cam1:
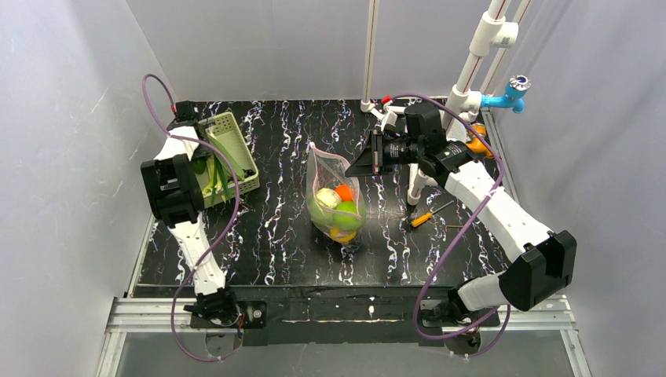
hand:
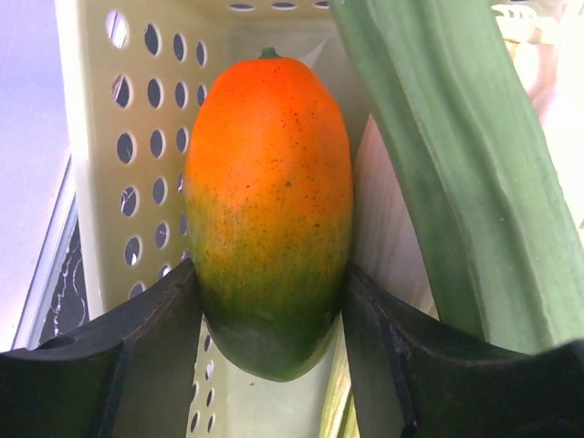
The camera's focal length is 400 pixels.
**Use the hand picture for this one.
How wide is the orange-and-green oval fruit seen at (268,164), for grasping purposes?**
around 5.1 cm

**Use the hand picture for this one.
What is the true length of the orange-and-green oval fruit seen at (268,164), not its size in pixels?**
around 10.5 cm

